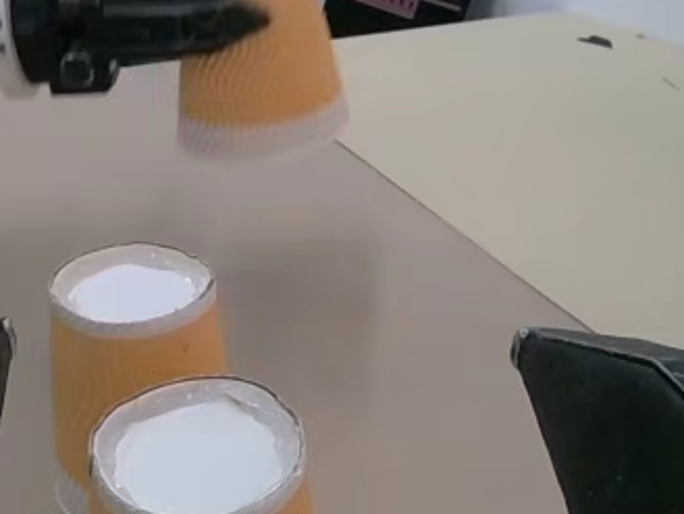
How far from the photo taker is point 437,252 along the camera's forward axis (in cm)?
45.9

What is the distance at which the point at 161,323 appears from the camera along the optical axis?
0.24 metres

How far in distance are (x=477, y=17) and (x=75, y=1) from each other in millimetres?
816

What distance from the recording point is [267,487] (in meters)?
0.18

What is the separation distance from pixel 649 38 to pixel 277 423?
76.2 cm

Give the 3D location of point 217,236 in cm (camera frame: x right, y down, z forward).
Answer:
(-7.0, -1.2, 45.6)

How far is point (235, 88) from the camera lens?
1.170ft

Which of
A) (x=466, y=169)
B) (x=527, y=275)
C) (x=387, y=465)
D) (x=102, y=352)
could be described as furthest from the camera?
(x=466, y=169)

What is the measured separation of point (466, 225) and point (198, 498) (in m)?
0.33

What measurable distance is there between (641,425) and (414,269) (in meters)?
0.36

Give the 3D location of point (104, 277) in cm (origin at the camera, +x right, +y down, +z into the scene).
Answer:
(-7.6, 0.6, 25.6)

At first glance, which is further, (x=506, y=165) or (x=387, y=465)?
(x=506, y=165)

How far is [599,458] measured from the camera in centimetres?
8.9

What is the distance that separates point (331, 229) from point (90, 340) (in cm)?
24.7

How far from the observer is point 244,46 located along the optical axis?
1.142ft

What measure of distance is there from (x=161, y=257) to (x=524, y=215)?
0.29m

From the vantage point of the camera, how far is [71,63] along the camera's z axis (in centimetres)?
32.8

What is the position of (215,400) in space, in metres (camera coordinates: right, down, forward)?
(-0.032, 0.037, 0.207)

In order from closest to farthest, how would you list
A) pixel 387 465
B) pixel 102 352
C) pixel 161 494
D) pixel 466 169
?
pixel 161 494 → pixel 102 352 → pixel 387 465 → pixel 466 169

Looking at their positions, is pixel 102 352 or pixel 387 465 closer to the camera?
pixel 102 352

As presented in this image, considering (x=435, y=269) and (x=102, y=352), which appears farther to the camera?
(x=435, y=269)

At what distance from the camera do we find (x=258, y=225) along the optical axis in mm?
473

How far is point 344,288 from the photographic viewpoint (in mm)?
419
